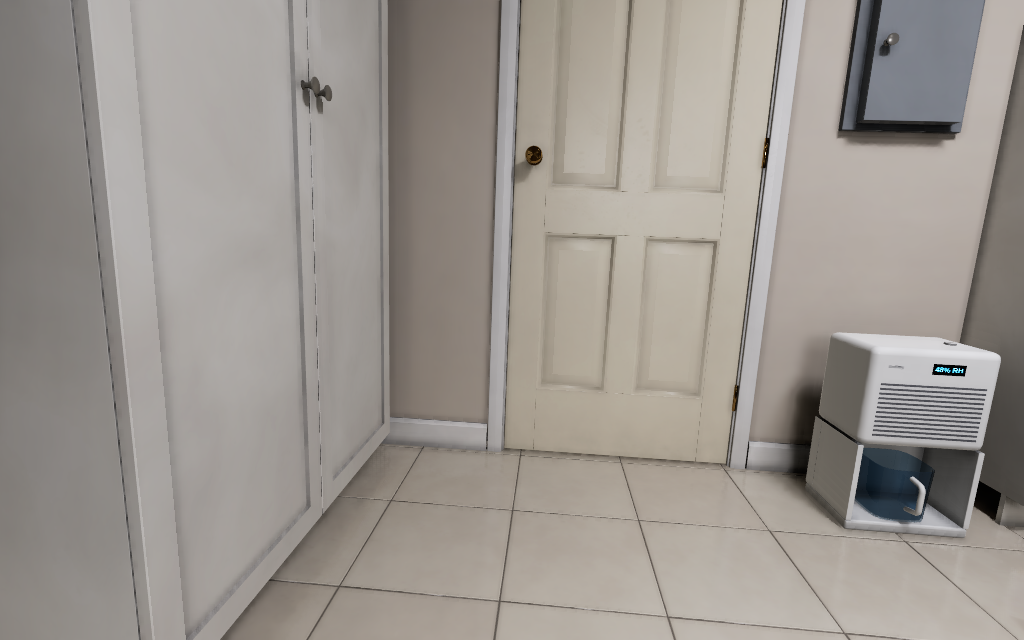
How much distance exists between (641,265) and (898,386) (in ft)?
2.502

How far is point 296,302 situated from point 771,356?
146.3 cm

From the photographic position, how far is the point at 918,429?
4.269 ft

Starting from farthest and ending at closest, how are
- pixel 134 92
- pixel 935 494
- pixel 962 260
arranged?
1. pixel 962 260
2. pixel 935 494
3. pixel 134 92

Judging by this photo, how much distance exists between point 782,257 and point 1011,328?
2.066ft

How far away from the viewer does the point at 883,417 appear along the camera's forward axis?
1.302 m

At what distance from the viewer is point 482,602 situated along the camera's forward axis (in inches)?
41.20

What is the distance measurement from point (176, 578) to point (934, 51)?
2144 millimetres

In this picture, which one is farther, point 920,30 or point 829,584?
point 920,30

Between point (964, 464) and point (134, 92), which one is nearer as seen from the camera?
point (134, 92)

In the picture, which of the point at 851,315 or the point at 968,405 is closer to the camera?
the point at 968,405

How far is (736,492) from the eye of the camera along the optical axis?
154.6cm

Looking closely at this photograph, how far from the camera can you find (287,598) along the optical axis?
1.036m

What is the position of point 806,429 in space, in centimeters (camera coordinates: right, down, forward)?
(100.3, 37.3, 167.8)

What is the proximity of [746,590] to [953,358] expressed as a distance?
80.6cm

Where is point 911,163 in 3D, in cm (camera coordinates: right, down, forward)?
(122.6, -48.0, 151.1)

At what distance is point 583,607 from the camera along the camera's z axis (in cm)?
104.3

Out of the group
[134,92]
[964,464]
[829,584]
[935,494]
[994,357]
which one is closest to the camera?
[134,92]

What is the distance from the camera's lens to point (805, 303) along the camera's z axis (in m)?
1.607

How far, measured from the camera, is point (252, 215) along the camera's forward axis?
2.813 ft

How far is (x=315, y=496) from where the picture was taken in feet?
3.730

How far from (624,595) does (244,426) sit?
0.859 metres

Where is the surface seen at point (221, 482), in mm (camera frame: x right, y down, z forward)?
(-478, 268, 811)
